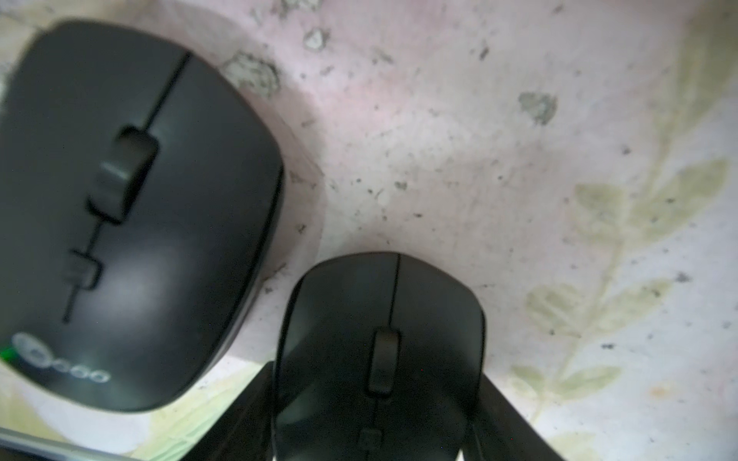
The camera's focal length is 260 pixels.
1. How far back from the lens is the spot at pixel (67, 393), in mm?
It's 63 millimetres away.
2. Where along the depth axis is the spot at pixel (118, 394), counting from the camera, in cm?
Roughly 6.4 centimetres from the viewpoint.
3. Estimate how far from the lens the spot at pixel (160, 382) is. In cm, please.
Maybe 6.4 centimetres.
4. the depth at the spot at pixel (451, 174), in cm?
It's about 6.8 centimetres away.
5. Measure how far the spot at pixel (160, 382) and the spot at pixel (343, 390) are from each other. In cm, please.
The distance is about 4.6 centimetres.
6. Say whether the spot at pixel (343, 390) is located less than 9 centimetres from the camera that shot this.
yes
